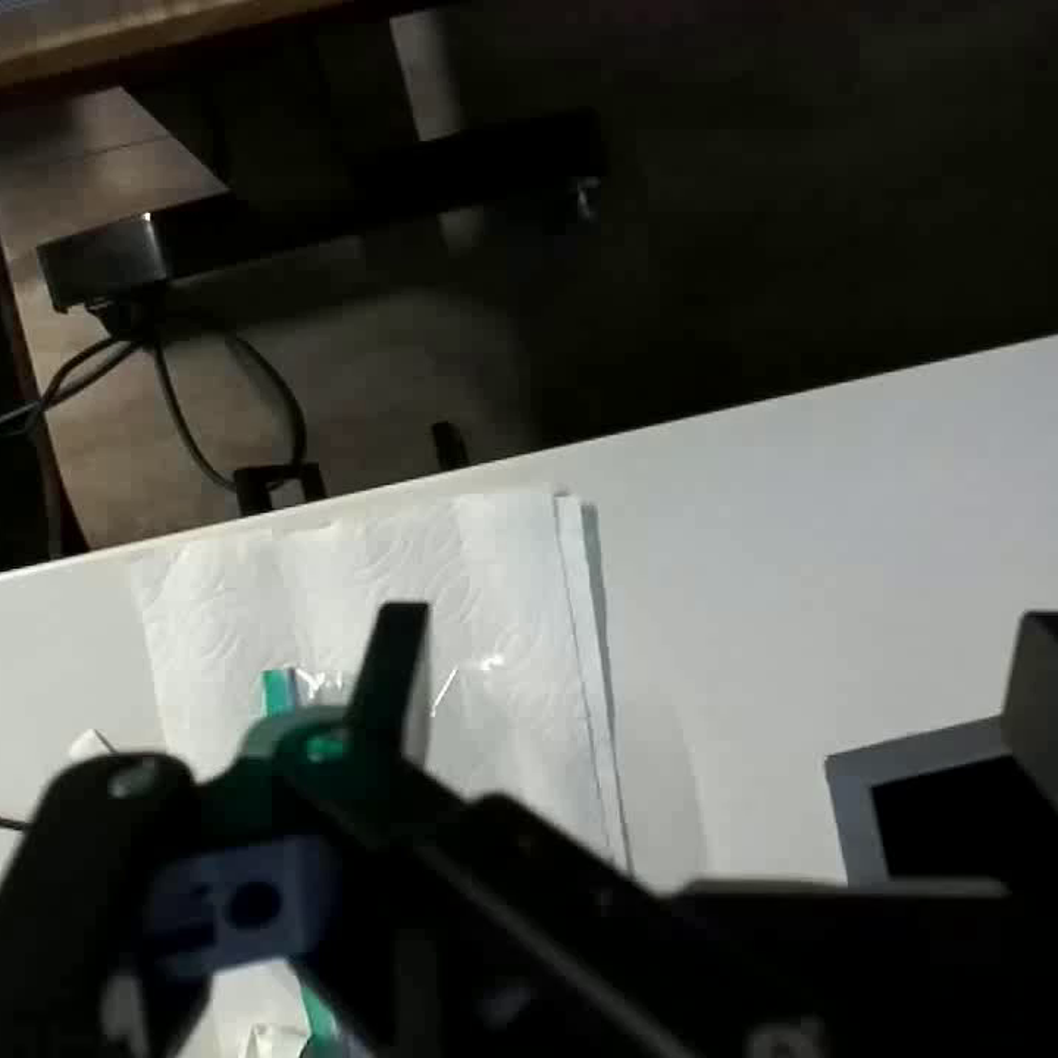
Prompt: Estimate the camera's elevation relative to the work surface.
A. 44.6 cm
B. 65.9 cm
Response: A

